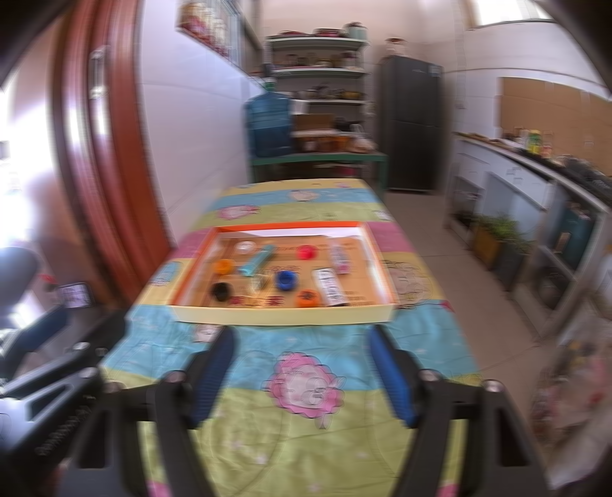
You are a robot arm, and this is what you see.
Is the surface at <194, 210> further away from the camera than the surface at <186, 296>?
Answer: yep
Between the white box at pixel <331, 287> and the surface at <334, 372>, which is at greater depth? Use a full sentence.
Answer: Given the white box at pixel <331, 287> and the surface at <334, 372>, the farther one from the lens is the white box at pixel <331, 287>.
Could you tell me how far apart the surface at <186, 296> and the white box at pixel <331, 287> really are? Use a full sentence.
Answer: The straight-line distance between the surface at <186, 296> and the white box at pixel <331, 287> is 0.219 m.
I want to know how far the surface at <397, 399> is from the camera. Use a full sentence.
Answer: The camera is separated from the surface at <397, 399> by 0.072 m.
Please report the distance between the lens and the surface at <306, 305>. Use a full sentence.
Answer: The image puts the surface at <306, 305> at a depth of 0.305 m.
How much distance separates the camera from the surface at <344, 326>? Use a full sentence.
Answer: The image puts the surface at <344, 326> at a depth of 0.287 m.
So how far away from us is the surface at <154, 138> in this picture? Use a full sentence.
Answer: The surface at <154, 138> has a depth from the camera of 0.360 m.
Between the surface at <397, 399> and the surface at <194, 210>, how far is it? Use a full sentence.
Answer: From the surface at <194, 210> to the surface at <397, 399> it is 0.641 m.
